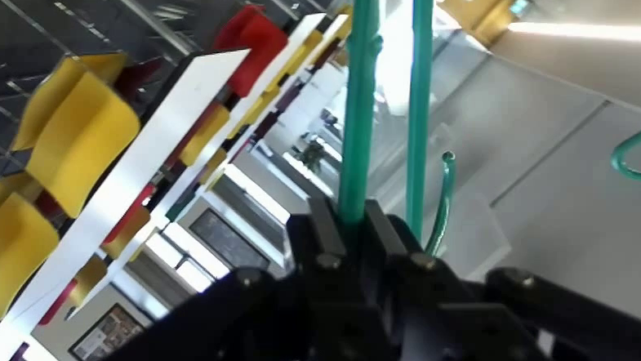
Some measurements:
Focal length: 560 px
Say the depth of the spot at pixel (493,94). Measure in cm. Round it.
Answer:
701 cm
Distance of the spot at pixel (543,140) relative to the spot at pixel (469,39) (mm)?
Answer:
3438 mm
